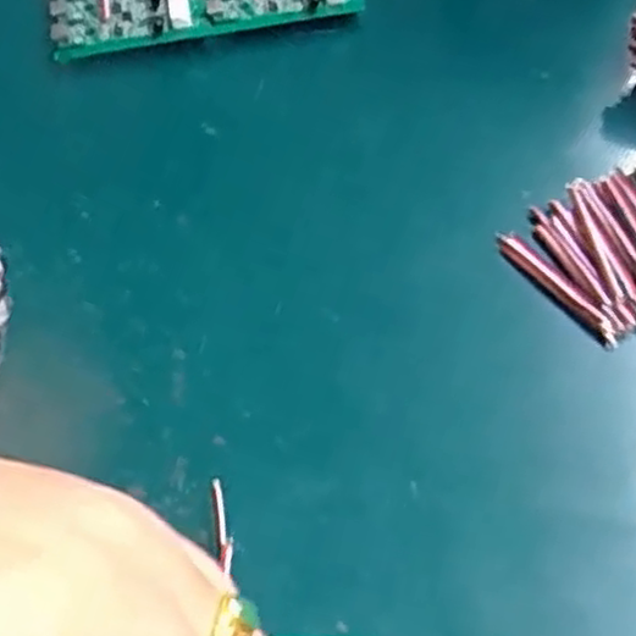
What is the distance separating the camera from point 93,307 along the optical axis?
0.280 meters

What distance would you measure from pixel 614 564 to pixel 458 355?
7.5cm

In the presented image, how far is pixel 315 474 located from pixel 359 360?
0.041 meters

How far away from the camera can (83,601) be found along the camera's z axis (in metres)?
0.143

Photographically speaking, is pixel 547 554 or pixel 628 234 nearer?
pixel 547 554

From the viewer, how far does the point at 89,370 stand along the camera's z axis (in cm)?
26.3

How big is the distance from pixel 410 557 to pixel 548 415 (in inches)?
2.29

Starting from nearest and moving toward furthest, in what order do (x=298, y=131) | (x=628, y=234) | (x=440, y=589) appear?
(x=440, y=589), (x=628, y=234), (x=298, y=131)

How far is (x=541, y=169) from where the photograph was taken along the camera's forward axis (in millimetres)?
299

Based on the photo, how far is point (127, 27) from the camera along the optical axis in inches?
13.92

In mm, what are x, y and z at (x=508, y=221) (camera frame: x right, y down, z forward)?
(64, -32, 286)

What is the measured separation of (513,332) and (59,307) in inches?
5.78

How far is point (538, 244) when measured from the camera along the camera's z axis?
27.8 centimetres

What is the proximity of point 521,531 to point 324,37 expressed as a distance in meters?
0.224

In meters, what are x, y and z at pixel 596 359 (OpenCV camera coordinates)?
(0.083, 0.012, 0.252)

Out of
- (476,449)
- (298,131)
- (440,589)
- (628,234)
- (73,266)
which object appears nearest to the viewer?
(440,589)

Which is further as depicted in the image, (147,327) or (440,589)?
(147,327)

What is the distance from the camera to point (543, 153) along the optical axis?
12.08 inches

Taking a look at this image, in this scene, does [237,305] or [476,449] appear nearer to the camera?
[476,449]

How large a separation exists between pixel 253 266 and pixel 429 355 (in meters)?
0.070

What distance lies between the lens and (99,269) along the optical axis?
29.0 cm

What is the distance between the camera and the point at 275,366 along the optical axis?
0.861 ft

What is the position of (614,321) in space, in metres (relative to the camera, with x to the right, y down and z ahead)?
(0.091, 0.001, 0.257)
